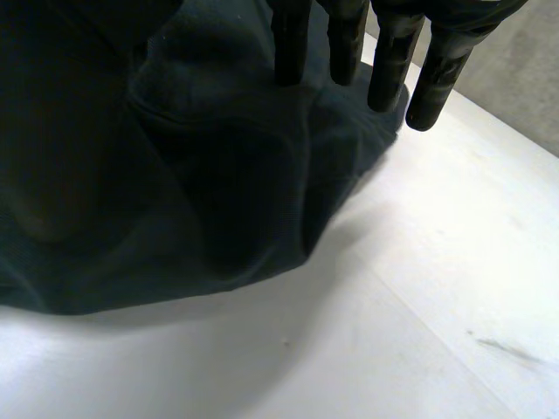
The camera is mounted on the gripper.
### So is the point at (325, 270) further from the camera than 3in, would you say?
Yep

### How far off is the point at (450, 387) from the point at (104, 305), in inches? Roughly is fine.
6in

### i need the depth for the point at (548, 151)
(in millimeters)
560mm

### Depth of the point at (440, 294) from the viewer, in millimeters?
208mm

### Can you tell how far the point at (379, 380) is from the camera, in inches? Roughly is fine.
6in

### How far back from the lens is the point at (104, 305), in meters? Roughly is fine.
0.13m

